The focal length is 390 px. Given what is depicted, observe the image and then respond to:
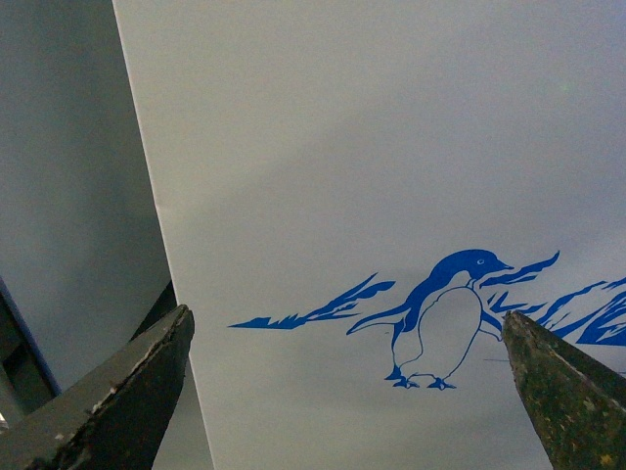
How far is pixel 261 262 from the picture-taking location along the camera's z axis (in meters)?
0.239

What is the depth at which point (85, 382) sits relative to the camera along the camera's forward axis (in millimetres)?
70

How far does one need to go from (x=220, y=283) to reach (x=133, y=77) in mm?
125

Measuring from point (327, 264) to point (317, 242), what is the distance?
17 millimetres

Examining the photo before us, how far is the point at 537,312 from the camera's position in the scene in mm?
250

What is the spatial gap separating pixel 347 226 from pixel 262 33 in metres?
0.107

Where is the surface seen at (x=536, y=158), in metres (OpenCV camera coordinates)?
(0.116, -0.043, 0.201)

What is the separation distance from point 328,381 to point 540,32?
0.806 ft

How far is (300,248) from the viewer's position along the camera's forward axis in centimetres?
23.2

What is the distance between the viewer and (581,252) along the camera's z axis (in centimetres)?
22.8

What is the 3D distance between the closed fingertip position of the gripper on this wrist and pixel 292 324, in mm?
166

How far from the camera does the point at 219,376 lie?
0.969 feet

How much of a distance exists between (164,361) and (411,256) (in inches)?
6.85

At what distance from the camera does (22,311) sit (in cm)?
45.2

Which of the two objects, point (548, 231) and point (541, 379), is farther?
point (548, 231)

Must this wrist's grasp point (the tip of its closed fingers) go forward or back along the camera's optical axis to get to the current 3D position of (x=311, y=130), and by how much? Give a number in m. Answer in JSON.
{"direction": "forward", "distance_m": 0.095}

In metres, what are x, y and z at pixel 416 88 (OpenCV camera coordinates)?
(0.050, -0.073, 0.186)

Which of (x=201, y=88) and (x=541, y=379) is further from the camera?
(x=201, y=88)

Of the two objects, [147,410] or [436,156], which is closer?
[147,410]

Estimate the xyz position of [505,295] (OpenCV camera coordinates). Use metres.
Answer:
(0.121, 0.034, 0.244)

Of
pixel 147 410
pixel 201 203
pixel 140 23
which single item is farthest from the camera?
pixel 201 203

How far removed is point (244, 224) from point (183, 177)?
4.2 cm

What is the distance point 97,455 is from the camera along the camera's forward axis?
0.064m

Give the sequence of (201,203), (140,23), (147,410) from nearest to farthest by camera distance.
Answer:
1. (147,410)
2. (140,23)
3. (201,203)

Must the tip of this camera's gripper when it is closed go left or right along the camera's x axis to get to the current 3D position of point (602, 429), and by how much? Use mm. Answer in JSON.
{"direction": "right", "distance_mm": 44}

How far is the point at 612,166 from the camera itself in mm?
202

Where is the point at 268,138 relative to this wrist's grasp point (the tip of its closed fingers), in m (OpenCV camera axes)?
(-0.032, -0.074, 0.098)
